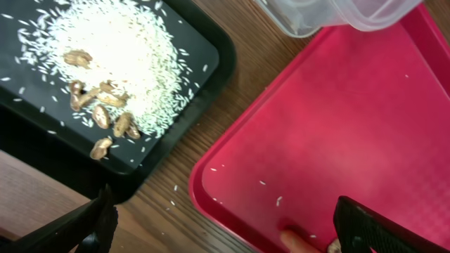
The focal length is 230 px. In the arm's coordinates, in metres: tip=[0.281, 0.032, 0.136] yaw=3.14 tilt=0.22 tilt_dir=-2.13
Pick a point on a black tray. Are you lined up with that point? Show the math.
Black tray: at (55, 155)
Where the gripper would land: (207, 121)
Gap right in the picture ≈ -0.143 m
Gap up in the picture ≈ -0.027 m
Picture right, in the arm's axes = (cos(yaw), sin(yaw)) = (cos(3.14), sin(3.14)) = (-1.000, 0.002)
Picture up, in the arm's axes = (-sin(yaw), cos(yaw)) = (-0.002, -1.000)
Move = gap right × picture right + gap up × picture up = -0.143 × (-1.000, 0.002) + (-0.027) × (-0.002, -1.000) = (0.143, 0.027) m
Target = tip + move = (0.281, 0.032) + (0.143, 0.027) = (0.424, 0.059) m
Length of the move = √(0.143² + 0.027²) = 0.146 m
Lined up (within 0.02 m)? 0.146 ≥ 0.02, so no
